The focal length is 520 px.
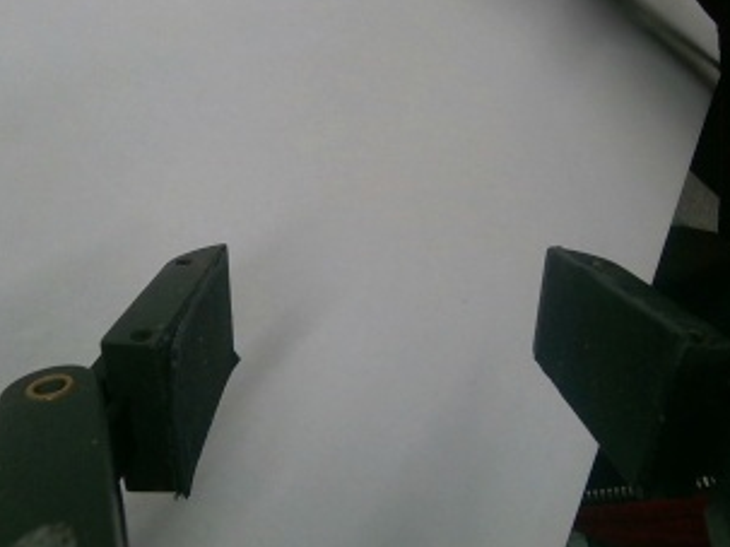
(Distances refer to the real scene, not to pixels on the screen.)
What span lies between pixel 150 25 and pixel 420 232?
124 millimetres

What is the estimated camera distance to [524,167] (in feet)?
0.790

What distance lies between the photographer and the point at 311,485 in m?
0.142

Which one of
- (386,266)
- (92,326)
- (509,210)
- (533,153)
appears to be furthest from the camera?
(533,153)

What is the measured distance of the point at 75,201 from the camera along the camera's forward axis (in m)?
0.146

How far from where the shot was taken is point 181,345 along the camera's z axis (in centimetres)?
7.4

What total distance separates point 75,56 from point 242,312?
10.2 centimetres

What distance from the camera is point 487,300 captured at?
198mm

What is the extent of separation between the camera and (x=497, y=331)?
19.3 cm

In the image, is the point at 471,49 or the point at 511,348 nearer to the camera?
the point at 511,348

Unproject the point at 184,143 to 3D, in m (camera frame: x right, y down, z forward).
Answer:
(-0.060, -0.043, 0.170)

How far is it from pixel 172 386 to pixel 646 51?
375 millimetres

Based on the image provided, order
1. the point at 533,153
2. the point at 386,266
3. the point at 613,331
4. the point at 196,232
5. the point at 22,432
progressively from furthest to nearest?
the point at 533,153 > the point at 386,266 > the point at 196,232 > the point at 613,331 > the point at 22,432

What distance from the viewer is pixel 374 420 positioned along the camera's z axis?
0.158 meters

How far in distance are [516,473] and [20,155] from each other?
0.180m

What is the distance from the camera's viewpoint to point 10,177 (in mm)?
141

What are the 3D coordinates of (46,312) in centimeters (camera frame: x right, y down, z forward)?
(-8.3, 1.0, 13.1)

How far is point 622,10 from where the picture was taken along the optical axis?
1.159 feet

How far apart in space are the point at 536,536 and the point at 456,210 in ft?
0.385

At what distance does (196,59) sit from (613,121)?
0.220 metres

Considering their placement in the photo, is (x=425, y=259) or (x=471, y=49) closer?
(x=425, y=259)

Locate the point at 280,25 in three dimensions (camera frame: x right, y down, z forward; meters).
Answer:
(-0.035, -0.102, 0.213)

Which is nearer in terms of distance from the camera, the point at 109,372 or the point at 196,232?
the point at 109,372
